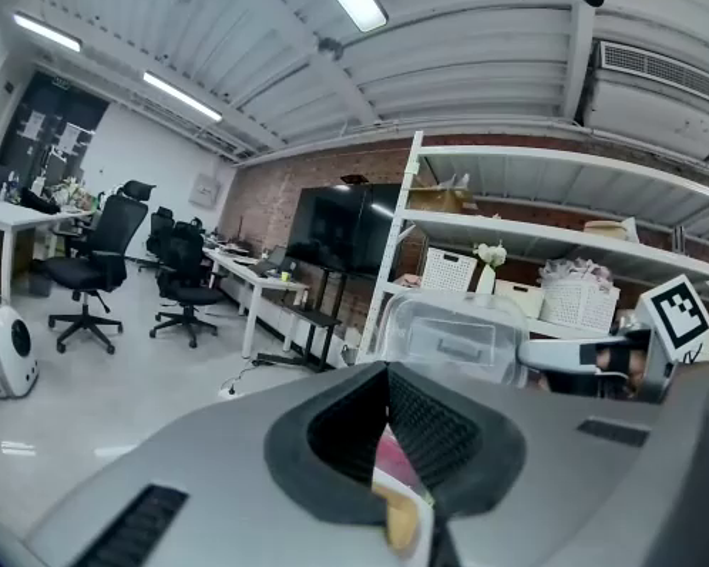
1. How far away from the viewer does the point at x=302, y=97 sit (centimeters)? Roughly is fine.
About 209 centimeters from the camera.
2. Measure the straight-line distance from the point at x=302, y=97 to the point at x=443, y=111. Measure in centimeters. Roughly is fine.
About 171 centimeters, straight-line.
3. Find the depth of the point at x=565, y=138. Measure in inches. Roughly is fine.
Estimated at 41 inches.
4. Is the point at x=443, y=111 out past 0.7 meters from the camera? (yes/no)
Yes.
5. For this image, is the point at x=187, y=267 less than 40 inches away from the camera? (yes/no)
No.
